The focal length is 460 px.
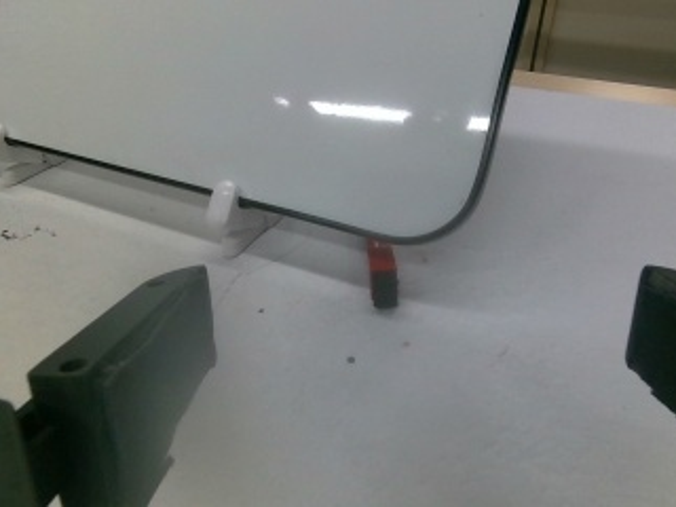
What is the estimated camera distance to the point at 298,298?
19.9cm

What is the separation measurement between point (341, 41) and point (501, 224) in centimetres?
11.6

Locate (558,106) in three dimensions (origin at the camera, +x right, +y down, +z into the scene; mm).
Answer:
(163, -108, 324)

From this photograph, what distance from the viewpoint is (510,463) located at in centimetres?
13.8

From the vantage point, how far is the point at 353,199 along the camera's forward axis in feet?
0.624

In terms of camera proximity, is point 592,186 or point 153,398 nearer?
point 153,398

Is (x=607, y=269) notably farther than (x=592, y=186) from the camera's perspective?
No

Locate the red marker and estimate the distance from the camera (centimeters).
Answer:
(383, 271), 18.3 centimeters

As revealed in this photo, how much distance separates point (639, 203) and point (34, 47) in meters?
0.345

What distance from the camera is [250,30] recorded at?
0.696 feet

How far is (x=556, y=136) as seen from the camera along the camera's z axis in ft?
0.955

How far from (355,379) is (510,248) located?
0.330 feet

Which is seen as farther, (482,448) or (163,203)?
(163,203)

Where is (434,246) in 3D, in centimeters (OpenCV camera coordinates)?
(4.7, -0.4, 21.9)

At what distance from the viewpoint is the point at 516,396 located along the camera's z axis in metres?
0.154

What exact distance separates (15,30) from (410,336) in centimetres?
28.6

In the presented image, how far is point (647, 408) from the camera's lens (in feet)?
0.478

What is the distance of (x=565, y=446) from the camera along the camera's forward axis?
13.9 centimetres
